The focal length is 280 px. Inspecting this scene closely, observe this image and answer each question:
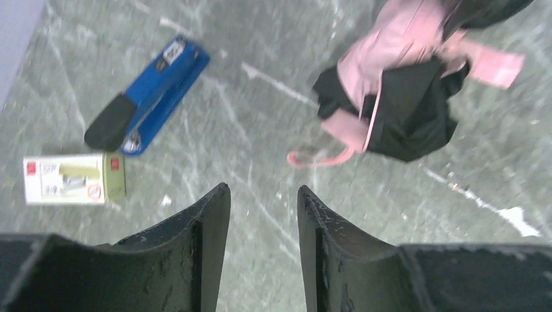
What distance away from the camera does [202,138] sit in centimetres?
31.8

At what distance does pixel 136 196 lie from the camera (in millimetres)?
340

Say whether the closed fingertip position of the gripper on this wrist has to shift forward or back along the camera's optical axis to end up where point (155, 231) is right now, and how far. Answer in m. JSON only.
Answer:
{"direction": "back", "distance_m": 0.062}

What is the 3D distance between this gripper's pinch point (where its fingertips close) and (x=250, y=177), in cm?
16.0

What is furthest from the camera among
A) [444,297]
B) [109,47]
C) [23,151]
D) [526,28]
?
[23,151]

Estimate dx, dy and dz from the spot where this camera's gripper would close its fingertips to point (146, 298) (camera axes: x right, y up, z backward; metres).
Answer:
(-0.020, -0.011, 0.093)

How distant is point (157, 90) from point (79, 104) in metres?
0.15

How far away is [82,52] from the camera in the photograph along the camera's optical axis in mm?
346

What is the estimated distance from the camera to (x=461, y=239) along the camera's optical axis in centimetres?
26.5

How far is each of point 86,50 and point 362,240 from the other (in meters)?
0.40

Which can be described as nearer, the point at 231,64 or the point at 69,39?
the point at 231,64

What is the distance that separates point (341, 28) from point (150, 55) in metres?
0.22

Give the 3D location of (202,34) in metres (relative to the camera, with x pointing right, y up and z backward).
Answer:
(-0.081, 0.138, -0.311)

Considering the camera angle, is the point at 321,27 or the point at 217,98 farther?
the point at 217,98

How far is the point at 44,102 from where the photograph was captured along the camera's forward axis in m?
0.36

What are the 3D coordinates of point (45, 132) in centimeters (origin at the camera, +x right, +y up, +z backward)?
(-30.1, 3.4, -36.5)

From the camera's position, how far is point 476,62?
0.25 m

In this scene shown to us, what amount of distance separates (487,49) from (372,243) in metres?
0.27

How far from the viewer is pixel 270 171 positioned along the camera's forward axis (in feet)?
0.99

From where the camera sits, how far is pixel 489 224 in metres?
0.26

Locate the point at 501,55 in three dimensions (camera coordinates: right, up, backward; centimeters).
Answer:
(20.3, 9.2, -25.0)

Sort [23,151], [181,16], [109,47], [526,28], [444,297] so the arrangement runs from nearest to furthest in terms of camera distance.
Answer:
[444,297]
[526,28]
[181,16]
[109,47]
[23,151]

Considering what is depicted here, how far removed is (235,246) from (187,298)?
251 mm

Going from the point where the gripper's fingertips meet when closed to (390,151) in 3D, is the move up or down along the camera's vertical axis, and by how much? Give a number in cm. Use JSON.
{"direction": "up", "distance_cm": 2.2}

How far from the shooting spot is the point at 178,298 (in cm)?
6.7

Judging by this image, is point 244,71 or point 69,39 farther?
point 69,39

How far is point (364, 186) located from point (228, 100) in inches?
6.67
